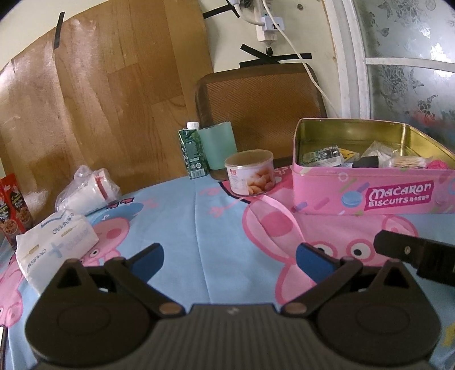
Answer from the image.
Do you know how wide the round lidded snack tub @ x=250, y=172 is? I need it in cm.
Around 7.9 centimetres, I'd say.
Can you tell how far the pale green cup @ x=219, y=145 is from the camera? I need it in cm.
The pale green cup @ x=219, y=145 sits about 48.1 centimetres away.
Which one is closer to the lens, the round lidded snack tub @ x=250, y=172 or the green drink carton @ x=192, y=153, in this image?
the round lidded snack tub
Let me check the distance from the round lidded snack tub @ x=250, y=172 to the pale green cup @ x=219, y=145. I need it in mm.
Somewhere around 174 millimetres.
